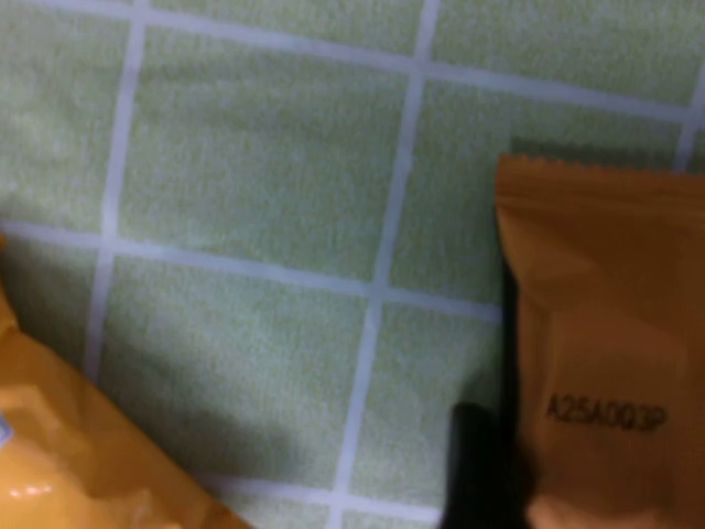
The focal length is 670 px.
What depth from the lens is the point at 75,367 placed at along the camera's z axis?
12.2 centimetres

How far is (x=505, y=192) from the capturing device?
4.51 inches

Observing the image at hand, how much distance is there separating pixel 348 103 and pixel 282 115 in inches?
0.46

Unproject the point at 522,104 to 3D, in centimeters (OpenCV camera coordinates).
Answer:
(3.0, -3.1, 11.7)

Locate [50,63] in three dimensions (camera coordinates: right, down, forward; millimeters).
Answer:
(-52, -37, 116)

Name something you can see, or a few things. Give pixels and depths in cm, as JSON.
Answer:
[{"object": "small orange snack packet", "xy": [599, 363], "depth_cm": 10.9}]

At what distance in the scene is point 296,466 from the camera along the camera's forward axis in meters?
0.13

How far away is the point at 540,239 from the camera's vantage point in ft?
0.37

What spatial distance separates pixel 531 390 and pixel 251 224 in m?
0.06

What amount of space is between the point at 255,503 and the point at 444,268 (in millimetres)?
58

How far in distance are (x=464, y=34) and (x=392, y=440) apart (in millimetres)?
74

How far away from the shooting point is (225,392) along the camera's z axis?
4.92 inches

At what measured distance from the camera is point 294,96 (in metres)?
0.12

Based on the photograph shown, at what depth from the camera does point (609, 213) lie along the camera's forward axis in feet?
0.37

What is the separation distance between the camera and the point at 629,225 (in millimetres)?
113
